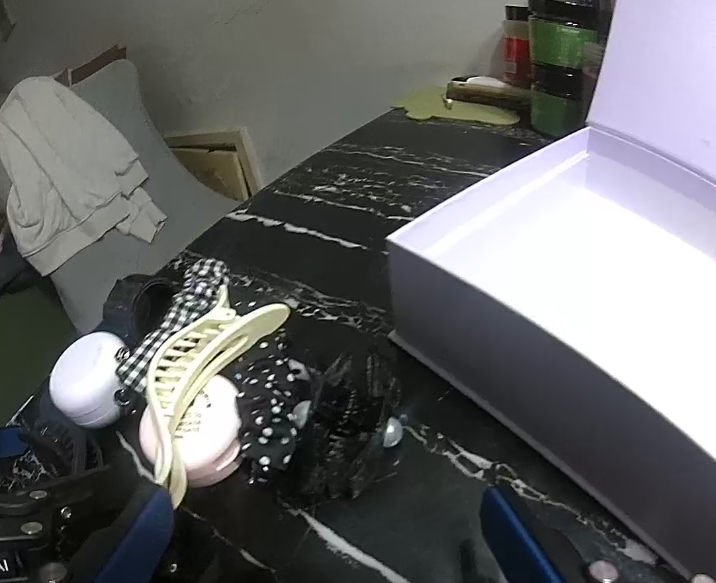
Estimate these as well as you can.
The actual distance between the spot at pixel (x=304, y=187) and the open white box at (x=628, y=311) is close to two hundred sixty-three millimetres.
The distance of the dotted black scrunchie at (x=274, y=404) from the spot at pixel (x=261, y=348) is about thirty-six millimetres.
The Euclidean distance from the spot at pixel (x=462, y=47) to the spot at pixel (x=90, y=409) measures six hundred millimetres.
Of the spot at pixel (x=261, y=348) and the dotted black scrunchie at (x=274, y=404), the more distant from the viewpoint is the spot at pixel (x=261, y=348).
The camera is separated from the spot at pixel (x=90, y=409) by one hundred fifty-seven millimetres.
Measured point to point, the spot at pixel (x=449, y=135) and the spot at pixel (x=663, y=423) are three hundred seventy millimetres apart.
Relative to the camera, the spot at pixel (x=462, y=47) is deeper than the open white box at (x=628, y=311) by three hundred seven millimetres.
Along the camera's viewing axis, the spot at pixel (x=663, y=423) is eighty-eight millimetres out.
